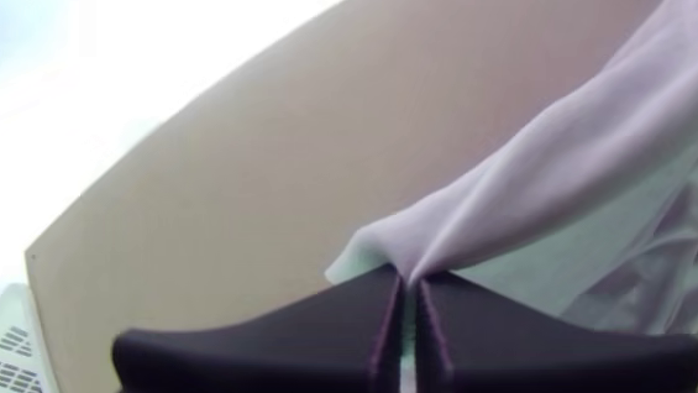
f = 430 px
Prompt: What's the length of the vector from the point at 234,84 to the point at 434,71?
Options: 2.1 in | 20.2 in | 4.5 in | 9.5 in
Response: 9.5 in

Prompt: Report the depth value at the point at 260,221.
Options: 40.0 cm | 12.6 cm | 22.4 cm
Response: 40.0 cm

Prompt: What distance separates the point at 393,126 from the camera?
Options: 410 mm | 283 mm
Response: 410 mm

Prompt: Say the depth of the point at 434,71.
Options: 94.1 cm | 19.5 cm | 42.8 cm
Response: 42.8 cm

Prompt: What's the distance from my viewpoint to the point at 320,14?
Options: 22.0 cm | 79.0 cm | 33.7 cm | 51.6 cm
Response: 51.6 cm

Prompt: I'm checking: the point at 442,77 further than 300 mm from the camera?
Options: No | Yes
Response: Yes

